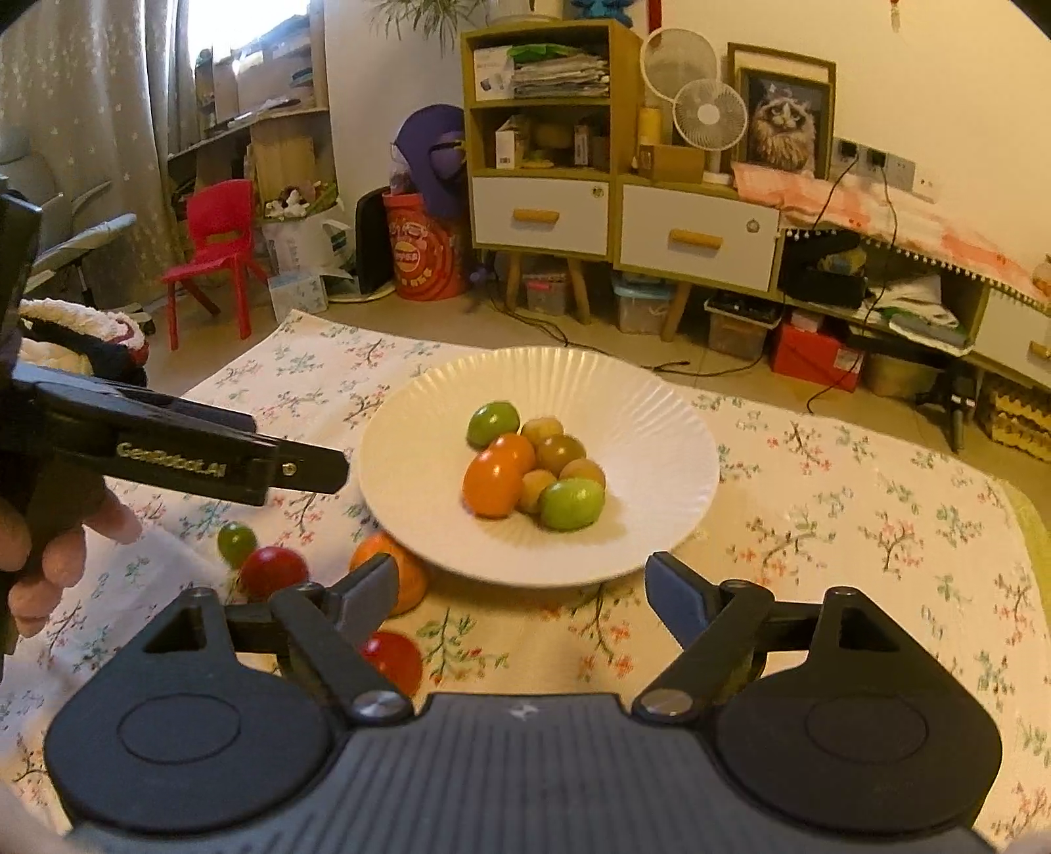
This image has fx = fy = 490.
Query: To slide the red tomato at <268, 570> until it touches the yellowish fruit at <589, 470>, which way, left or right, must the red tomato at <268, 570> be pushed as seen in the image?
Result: right
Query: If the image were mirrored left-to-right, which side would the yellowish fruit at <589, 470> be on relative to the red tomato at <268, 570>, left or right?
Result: left
